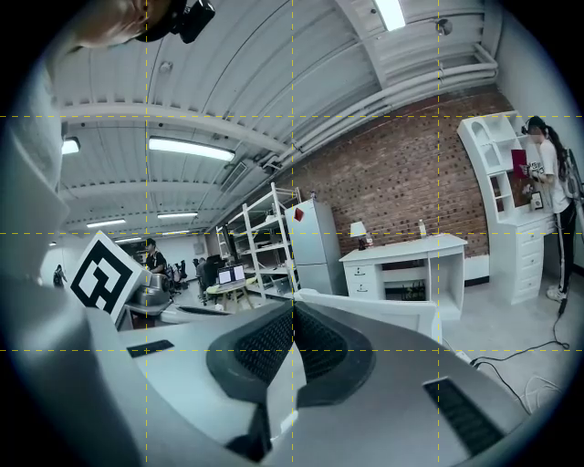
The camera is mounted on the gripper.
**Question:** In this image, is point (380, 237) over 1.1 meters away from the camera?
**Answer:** yep

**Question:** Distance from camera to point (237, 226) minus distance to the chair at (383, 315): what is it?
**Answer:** The gap is 3.35 meters.

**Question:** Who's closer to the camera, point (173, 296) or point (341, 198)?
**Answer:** Point (341, 198), by the look of it.

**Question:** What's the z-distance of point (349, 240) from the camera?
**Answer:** It's roughly 2.06 meters from the lens.

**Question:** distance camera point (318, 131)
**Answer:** I'd say 1.72 meters.

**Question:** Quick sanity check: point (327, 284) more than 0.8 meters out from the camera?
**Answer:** yep

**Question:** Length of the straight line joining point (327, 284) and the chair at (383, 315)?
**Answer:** Estimated: 1.49 meters.

